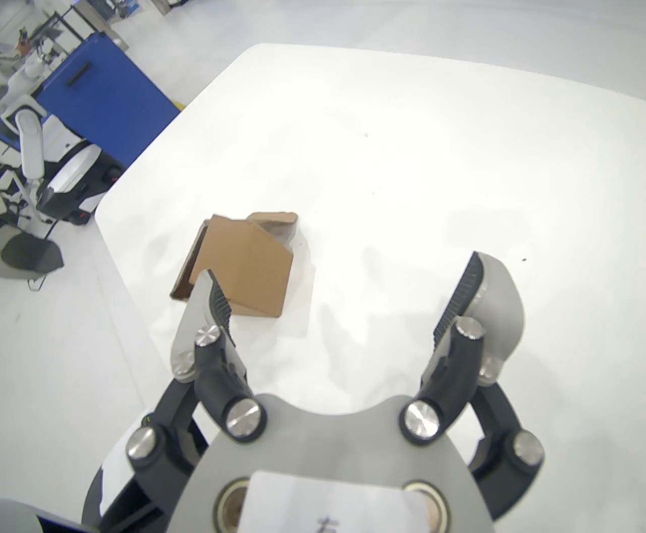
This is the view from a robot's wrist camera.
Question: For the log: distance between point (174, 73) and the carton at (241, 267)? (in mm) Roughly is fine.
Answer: 3731 millimeters

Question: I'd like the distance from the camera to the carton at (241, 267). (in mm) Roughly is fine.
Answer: 223 millimeters

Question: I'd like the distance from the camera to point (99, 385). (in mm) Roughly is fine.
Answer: 1203 millimeters

